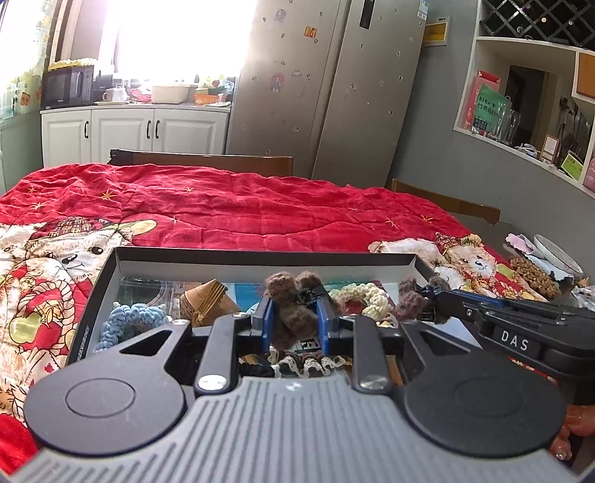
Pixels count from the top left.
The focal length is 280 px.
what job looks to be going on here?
It looks like small soft items are being picked from or sorted in a shallow box on the table.

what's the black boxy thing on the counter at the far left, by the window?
It looks like a microwave.

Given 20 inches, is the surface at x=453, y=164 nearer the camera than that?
no

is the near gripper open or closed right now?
Open, fingertips apart

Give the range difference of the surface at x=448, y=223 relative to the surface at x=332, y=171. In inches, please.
-35.6 inches

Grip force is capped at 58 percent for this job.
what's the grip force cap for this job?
The grip force cap is 58 percent.

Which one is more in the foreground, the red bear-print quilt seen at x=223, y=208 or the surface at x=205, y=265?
the surface at x=205, y=265

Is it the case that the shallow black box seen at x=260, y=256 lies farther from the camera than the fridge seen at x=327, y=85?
no

